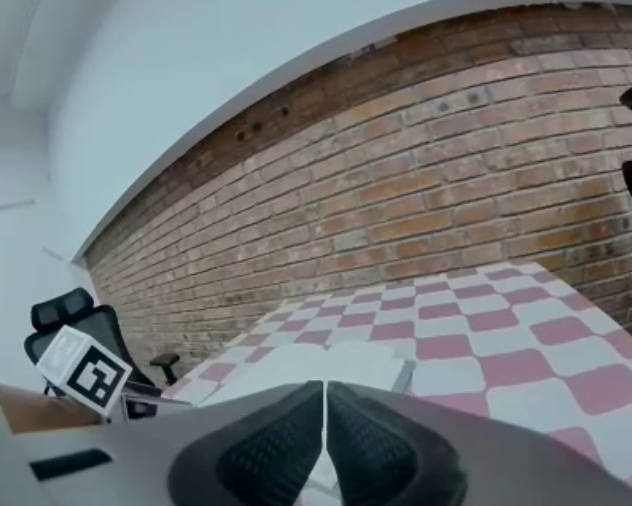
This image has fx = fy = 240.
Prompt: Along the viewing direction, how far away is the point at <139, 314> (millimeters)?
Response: ~1493 mm

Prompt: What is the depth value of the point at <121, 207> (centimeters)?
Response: ~115.9 cm

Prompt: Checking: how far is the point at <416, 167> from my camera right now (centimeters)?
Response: ~61.0 cm

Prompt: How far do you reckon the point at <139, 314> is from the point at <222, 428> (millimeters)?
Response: ~1939 mm

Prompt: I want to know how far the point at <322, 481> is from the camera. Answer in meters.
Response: ~0.171 m

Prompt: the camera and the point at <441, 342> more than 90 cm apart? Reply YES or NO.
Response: NO

